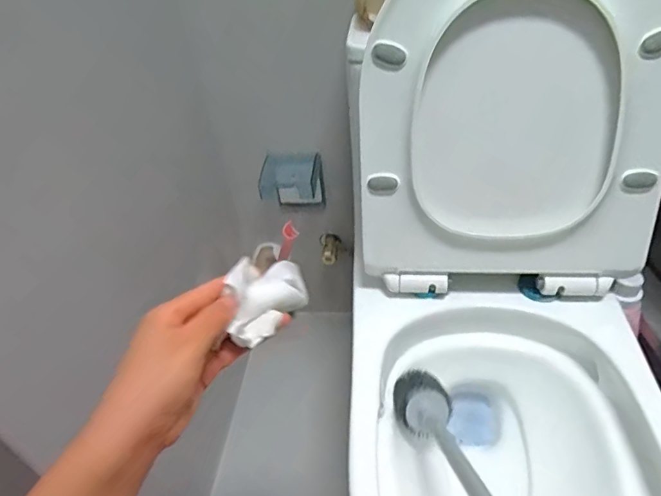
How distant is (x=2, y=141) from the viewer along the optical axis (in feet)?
1.18

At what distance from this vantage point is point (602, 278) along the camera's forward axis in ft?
2.09

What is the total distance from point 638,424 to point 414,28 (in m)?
0.52

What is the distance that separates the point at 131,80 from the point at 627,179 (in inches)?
22.41

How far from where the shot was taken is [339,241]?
3.397 ft

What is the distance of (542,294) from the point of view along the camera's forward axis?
65.8 centimetres

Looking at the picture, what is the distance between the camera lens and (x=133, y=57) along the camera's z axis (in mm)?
472

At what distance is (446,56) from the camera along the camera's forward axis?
0.54 meters

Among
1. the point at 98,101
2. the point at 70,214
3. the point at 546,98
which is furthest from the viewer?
the point at 546,98

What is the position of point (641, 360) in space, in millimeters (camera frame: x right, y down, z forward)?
(380, 137, 584)

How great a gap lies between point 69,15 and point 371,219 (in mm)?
402

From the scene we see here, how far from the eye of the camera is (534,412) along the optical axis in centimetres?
69.9

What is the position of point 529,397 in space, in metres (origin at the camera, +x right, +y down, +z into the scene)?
(0.296, 0.223, 0.712)

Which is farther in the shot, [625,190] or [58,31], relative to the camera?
[625,190]

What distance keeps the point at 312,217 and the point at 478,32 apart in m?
0.55

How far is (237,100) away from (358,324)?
371 millimetres

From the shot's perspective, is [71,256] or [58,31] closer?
[58,31]

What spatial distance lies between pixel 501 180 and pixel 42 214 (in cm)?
52.0

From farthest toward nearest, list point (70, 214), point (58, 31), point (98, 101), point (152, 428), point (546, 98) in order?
1. point (546, 98)
2. point (70, 214)
3. point (98, 101)
4. point (58, 31)
5. point (152, 428)

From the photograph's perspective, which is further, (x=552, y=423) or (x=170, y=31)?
(x=552, y=423)

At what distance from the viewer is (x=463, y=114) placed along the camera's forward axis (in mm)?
577

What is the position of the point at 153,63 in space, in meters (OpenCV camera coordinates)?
(-0.188, -0.196, 0.507)

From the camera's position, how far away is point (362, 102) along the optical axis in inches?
22.94
